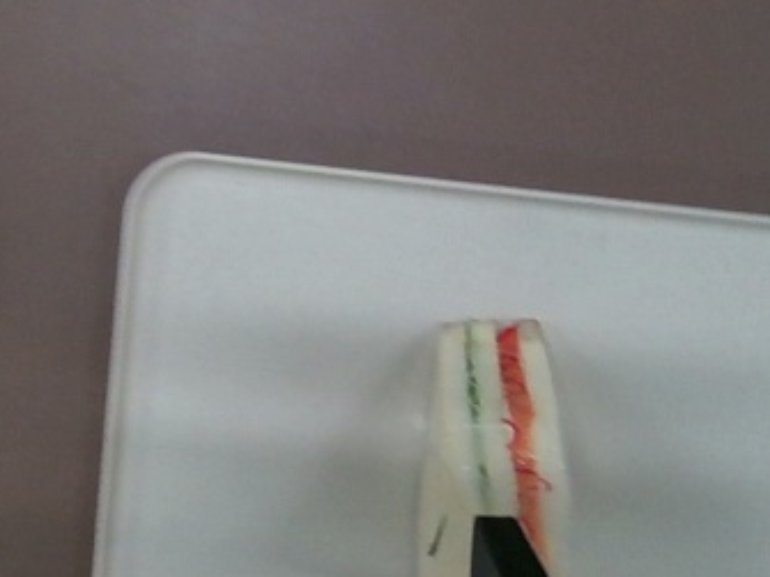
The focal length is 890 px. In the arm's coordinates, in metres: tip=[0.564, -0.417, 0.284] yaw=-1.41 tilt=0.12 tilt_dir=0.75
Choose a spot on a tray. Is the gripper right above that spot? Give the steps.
Tray: at (279, 371)
Spot straight below the gripper: (294, 308)
Error right in the image ~ -0.008 m
Error up in the image ~ -0.032 m
Image right, in the arm's axes = (cos(yaw), sin(yaw)) = (cos(-1.41), sin(-1.41)) = (0.160, -0.987)
Image up, in the arm's axes = (-sin(yaw), cos(yaw)) = (0.987, 0.160)
Move = error right * image right + error up * image up = -0.008 * (0.160, -0.987) + (-0.032) * (0.987, 0.160) = (-0.033, 0.003) m
New position = tip + move = (0.564, -0.417) + (-0.033, 0.003) = (0.531, -0.414) m
Length of the move = sqrt((-0.033)**2 + 0.003**2) = 0.033 m
Lined up (within 0.02 m)? 0.033 >= 0.02, so no
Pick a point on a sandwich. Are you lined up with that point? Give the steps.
Sandwich: at (497, 458)
Spot straight below the gripper: (294, 308)
Error right in the image ~ 0.090 m
Error up in the image ~ -0.058 m
Image right, in the arm's axes = (cos(yaw), sin(yaw)) = (cos(-1.41), sin(-1.41)) = (0.160, -0.987)
Image up, in the arm's axes = (-sin(yaw), cos(yaw)) = (0.987, 0.160)
Move = error right * image right + error up * image up = 0.090 * (0.160, -0.987) + (-0.058) * (0.987, 0.160) = (-0.043, -0.098) m
New position = tip + move = (0.564, -0.417) + (-0.043, -0.098) = (0.521, -0.515) m
Length of the move = sqrt((-0.043)**2 + (-0.098)**2) = 0.107 m
Lined up (within 0.02 m)? 0.107 >= 0.02, so no
